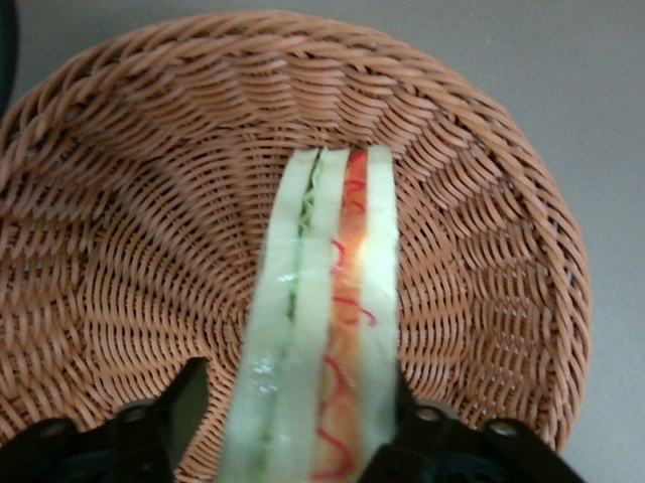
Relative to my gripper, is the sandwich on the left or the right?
right
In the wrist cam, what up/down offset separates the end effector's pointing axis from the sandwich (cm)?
2.8 cm up
